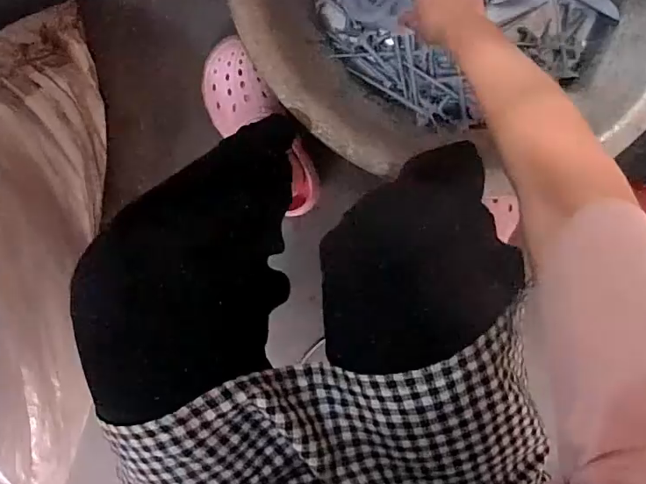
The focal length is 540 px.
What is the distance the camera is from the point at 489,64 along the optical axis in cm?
39.3

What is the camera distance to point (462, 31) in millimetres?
438

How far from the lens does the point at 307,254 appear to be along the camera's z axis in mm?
646

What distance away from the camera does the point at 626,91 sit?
55.5 centimetres

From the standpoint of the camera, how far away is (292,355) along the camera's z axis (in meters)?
0.625

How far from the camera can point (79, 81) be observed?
729 mm

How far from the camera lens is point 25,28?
71.8 cm

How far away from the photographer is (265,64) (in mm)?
556

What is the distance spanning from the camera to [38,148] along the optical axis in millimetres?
617
